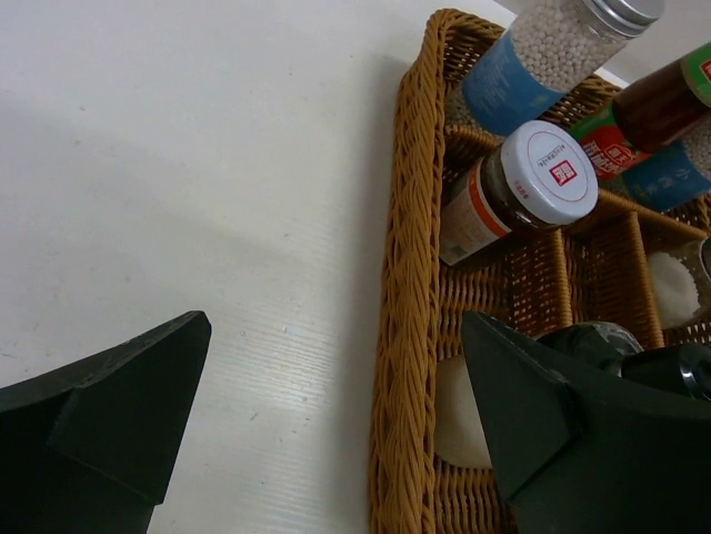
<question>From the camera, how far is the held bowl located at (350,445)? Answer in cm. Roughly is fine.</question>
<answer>not visible</answer>
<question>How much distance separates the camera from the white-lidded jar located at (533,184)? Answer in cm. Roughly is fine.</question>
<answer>22 centimeters</answer>
